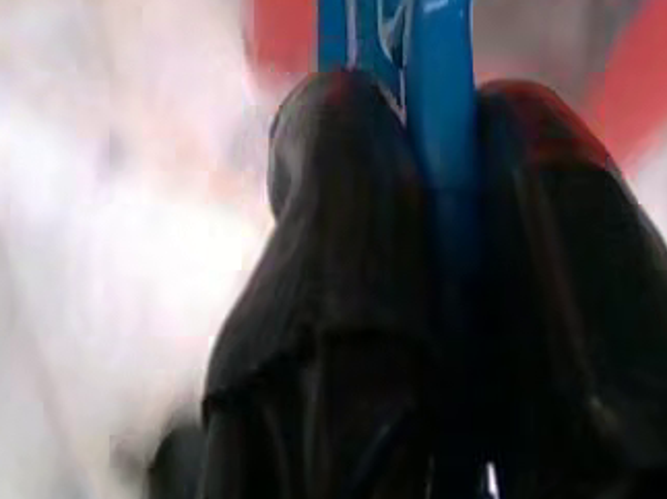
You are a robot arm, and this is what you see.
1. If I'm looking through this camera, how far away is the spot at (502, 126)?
roughly 7.8 cm
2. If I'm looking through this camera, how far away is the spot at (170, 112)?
roughly 68.7 cm
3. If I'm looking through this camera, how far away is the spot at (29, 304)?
roughly 67.3 cm
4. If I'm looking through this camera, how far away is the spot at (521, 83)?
roughly 8.4 cm
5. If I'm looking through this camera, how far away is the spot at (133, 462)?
roughly 65.8 cm
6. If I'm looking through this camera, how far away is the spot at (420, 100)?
roughly 8.1 cm
